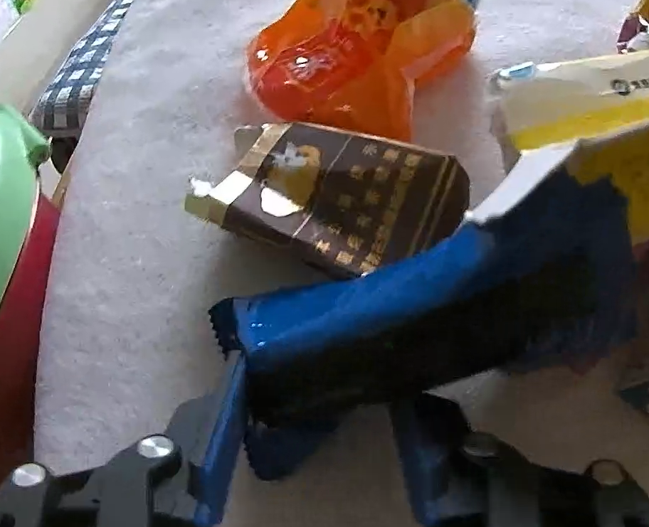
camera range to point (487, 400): 0.12 m
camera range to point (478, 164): 0.16 m
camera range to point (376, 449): 0.12 m
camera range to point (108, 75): 0.22 m
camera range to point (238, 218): 0.14 m
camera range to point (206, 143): 0.18 m
